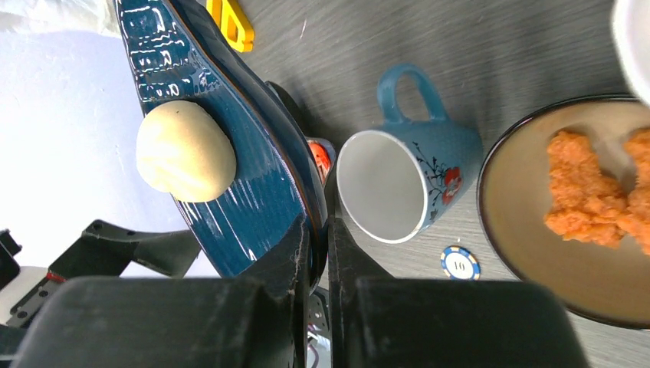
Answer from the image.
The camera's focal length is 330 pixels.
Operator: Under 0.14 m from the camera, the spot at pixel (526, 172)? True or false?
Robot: false
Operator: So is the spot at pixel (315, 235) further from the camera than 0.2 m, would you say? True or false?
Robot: false
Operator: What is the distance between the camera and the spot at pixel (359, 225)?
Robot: about 0.253 m
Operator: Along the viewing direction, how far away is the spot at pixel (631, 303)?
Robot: about 0.177 m
